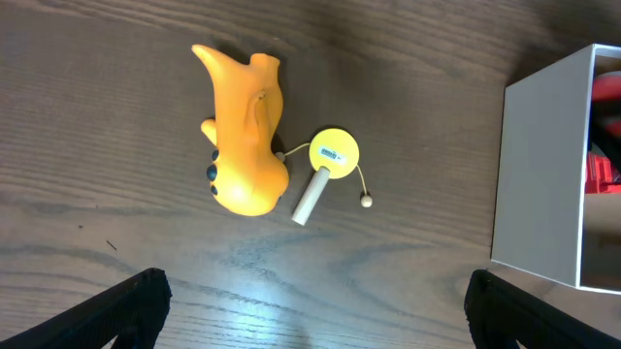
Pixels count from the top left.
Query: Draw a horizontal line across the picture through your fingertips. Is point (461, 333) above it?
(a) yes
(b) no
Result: b
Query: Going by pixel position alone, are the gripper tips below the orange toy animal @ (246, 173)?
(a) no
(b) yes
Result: b
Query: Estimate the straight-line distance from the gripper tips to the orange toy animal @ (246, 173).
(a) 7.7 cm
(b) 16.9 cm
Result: b
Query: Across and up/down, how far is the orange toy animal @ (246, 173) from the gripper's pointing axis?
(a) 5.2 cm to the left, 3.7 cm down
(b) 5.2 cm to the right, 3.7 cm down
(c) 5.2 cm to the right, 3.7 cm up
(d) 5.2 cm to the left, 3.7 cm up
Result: a
